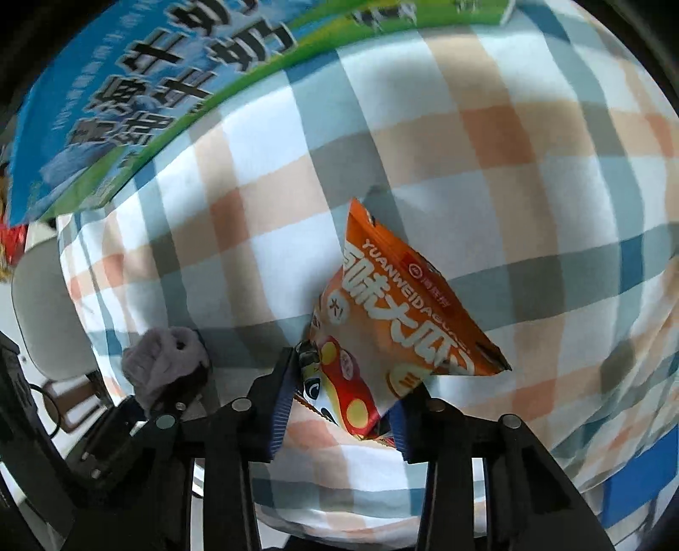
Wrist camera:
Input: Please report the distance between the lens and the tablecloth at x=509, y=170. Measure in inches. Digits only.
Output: 3.4
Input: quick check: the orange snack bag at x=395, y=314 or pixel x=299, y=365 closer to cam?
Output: orange snack bag at x=395, y=314
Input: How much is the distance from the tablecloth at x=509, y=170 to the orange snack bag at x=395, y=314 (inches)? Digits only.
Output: 3.2
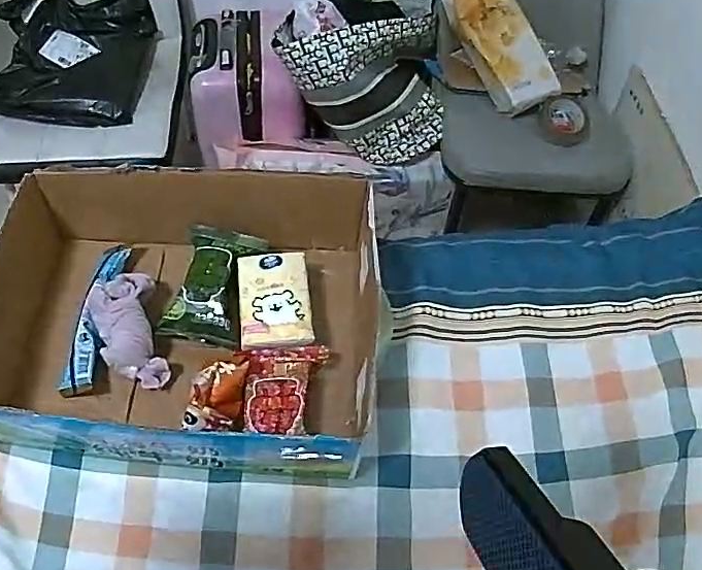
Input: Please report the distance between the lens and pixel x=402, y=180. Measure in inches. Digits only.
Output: 50.6
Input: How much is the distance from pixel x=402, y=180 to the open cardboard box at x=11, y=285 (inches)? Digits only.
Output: 34.9
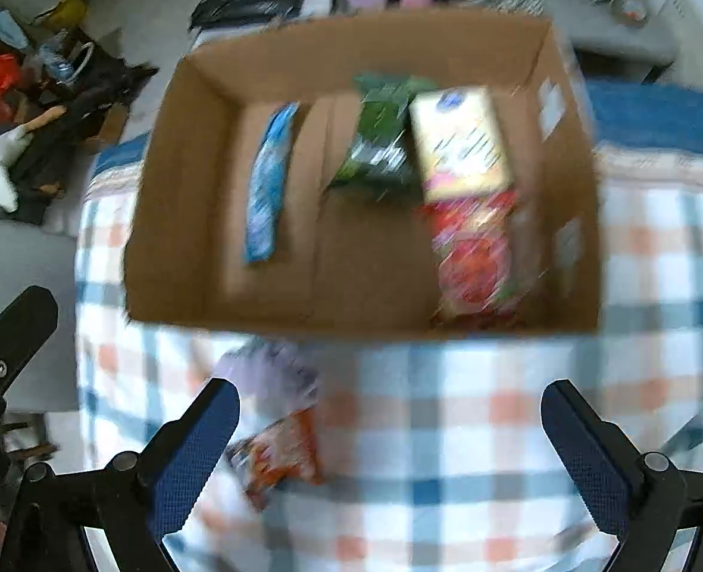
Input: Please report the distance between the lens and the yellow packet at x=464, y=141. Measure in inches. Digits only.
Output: 10.3
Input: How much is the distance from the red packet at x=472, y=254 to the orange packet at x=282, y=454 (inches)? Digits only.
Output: 8.9
